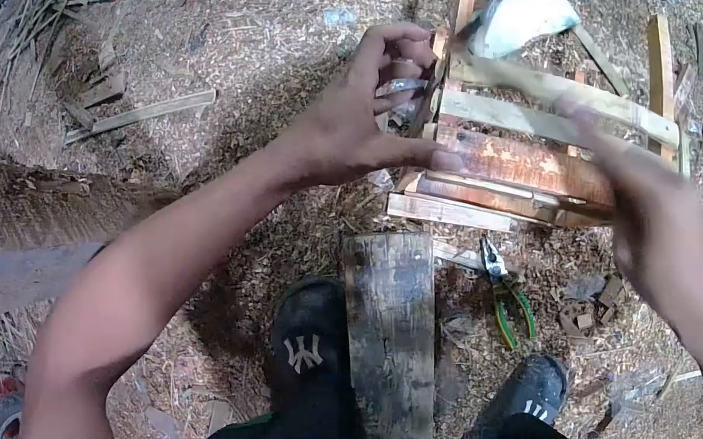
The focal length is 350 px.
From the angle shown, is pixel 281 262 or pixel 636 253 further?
pixel 281 262

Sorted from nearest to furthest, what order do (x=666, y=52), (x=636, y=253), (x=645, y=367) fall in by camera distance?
1. (x=636, y=253)
2. (x=666, y=52)
3. (x=645, y=367)

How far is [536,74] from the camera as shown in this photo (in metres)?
0.243

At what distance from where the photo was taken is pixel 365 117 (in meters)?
0.238

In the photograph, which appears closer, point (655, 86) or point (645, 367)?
point (655, 86)

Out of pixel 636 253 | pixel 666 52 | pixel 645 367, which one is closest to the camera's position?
pixel 636 253

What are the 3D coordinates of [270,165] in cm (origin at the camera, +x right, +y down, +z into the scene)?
(-5.9, -3.9, 24.8)

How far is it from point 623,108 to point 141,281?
15.66 inches

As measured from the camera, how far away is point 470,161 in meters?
0.242

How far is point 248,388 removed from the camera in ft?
1.775

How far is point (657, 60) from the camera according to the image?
0.234 metres

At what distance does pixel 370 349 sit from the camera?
0.441 meters

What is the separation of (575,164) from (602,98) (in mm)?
73

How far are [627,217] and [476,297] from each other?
0.344 metres

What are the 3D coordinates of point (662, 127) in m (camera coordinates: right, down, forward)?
(0.271, -0.097, 0.218)

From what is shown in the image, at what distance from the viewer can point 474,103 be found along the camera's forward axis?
245 millimetres

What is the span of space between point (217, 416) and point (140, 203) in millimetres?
423

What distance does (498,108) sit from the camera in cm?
24.2

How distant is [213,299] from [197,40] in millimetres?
419

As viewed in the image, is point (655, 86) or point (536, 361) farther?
point (536, 361)

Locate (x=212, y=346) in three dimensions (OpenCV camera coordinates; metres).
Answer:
(-0.238, 0.203, 0.533)

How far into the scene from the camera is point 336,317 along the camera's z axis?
47.5 cm

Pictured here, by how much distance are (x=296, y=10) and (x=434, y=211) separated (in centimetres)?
38.3
